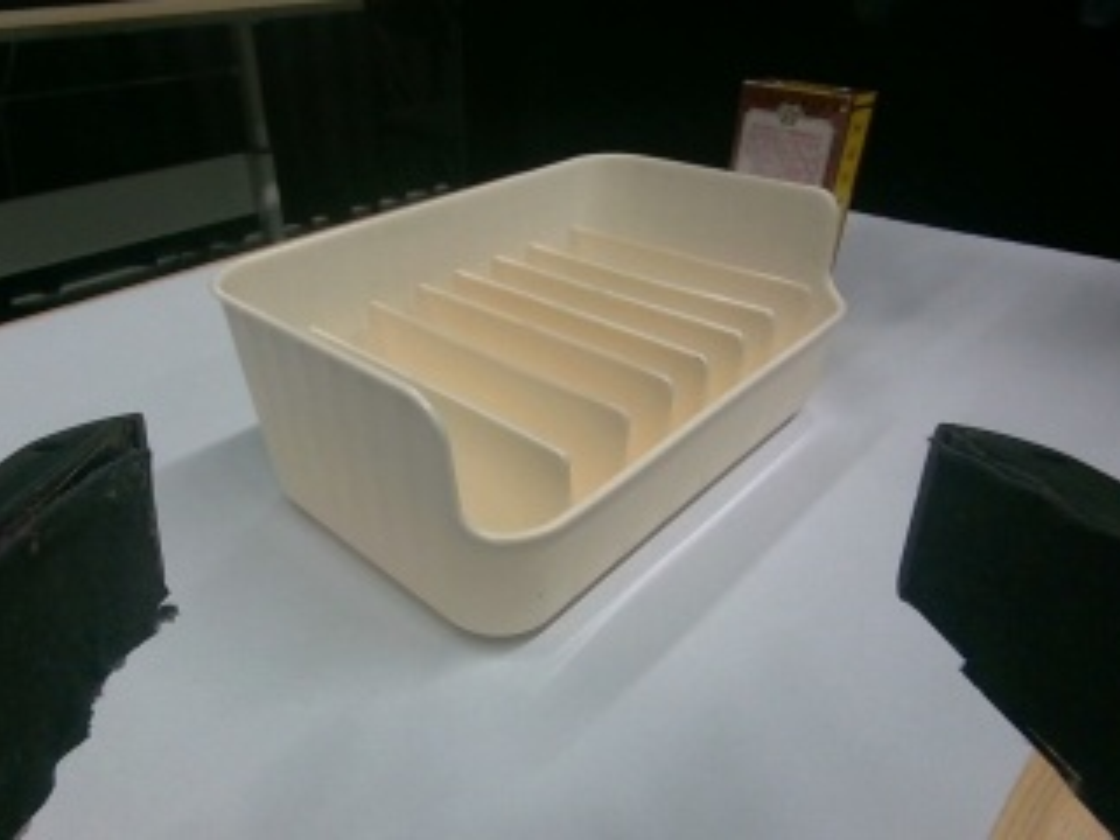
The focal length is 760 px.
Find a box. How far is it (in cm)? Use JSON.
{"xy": [799, 134], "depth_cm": 37.7}
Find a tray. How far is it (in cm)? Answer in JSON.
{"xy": [540, 404], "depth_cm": 25.4}
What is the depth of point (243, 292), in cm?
26.6
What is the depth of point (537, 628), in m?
0.243
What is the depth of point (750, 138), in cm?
39.9
